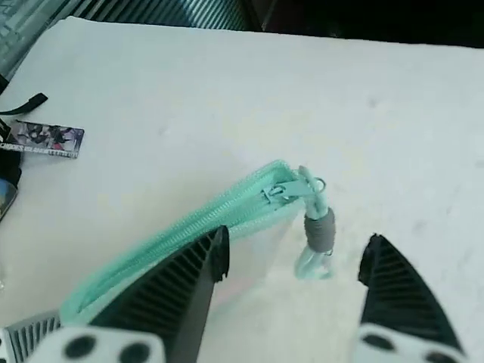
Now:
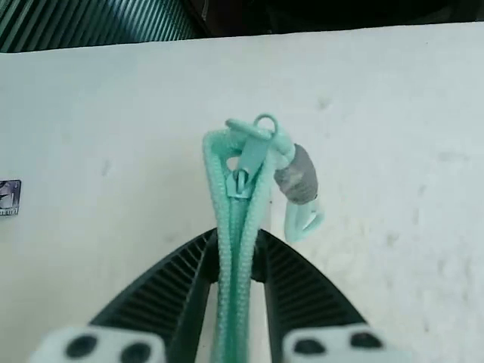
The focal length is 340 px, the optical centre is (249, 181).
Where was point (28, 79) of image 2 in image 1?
[105, 47]
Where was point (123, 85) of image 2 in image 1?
[190, 63]
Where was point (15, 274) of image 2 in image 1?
[65, 209]
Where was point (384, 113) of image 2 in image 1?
[429, 117]
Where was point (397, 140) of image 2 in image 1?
[438, 141]
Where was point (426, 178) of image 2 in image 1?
[462, 178]
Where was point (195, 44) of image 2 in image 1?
[261, 36]
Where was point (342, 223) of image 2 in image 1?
[375, 207]
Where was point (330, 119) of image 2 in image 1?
[377, 115]
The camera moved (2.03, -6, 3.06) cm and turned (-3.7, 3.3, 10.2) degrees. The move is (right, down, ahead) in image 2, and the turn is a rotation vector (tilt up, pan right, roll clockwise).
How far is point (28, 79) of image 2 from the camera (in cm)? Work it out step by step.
In image 1: (105, 47)
Lens distortion: small
Corrected for the turn = (105, 47) rotated by (3.7, -3.3, -10.2) degrees = (52, 48)
Parallax in y = 48 - 79 = -31 px
Pixels from centre = 48 - 181 = -133 px
Depth = (focal length * move down - pixels from centre * move ahead) / parallax = (340 * (-6) - (-133) * 3.06) / (-31) = (-2040 - (-406.98)) / (-31) = -1633.02 / (-31) = 52.7 cm
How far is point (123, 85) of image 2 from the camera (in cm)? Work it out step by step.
In image 1: (190, 63)
Lens distortion: small
Corrected for the turn = (190, 63) rotated by (3.7, -3.3, -10.2) degrees = (145, 51)
Parallax in y = 51 - 85 = -34 px
Pixels from centre = 51 - 181 = -130 px
Depth = (focal length * move down - pixels from centre * move ahead) / parallax = (340 * (-6) - (-130) * 3.06) / (-34) = (-2040 - (-397.8)) / (-34) = -1642.2 / (-34) = 48.3 cm
